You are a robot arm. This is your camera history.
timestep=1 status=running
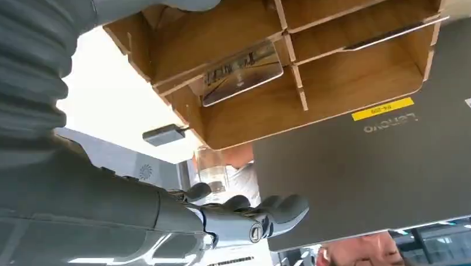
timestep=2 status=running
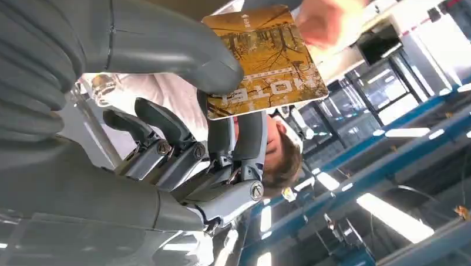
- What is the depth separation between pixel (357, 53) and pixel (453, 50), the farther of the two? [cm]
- Something like 138.5 cm.
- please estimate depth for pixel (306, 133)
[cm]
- 220.2 cm.
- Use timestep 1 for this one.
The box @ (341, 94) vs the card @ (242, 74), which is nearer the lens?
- The card is nearer.
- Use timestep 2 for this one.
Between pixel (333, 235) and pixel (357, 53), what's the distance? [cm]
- I get 188.6 cm.
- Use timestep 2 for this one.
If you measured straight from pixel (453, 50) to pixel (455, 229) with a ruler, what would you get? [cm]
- About 354.8 cm.
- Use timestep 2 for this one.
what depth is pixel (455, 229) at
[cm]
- I'd estimate 191.5 cm.
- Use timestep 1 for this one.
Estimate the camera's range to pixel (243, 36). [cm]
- About 17.9 cm.
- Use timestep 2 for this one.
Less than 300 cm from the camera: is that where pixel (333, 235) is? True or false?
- true
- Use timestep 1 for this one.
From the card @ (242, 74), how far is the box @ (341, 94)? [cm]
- 10.5 cm
